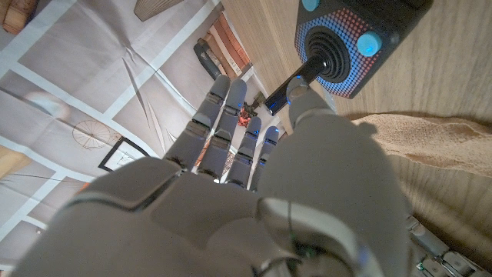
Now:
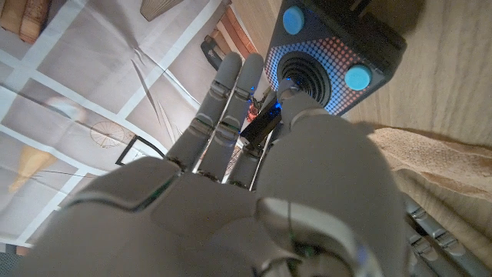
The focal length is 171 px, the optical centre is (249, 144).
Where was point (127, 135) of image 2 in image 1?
[113, 136]
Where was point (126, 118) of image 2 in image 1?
[113, 118]
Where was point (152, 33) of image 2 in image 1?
[145, 33]
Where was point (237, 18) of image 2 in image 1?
[229, 24]
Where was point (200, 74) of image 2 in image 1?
[192, 76]
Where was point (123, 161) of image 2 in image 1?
[107, 164]
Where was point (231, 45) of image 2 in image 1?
[223, 50]
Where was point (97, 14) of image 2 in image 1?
[89, 10]
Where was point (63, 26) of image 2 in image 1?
[52, 19]
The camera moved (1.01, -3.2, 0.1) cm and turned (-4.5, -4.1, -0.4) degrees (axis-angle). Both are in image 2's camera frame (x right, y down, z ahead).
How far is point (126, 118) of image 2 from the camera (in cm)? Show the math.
In image 1: (113, 118)
Lens distortion: small
Corrected for the turn = (113, 118) rotated by (4.5, 4.1, 0.4) degrees = (130, 105)
Parallax in y = 105 - 118 = -13 px
Pixels from centre = 105 - 144 = -39 px
Depth = (focal length * move down - pixels from centre * move ahead) / parallax = (171 * (-3.2) - (-39) * 0.1) / (-13) = (-547.2 - (-3.9)) / (-13) = -543.3 / (-13) = 41.8 cm
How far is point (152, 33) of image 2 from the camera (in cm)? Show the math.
In image 1: (145, 33)
Lens distortion: small, but non-square pixels can throw off triangulation
Depth by eye ≈ 35.5 cm
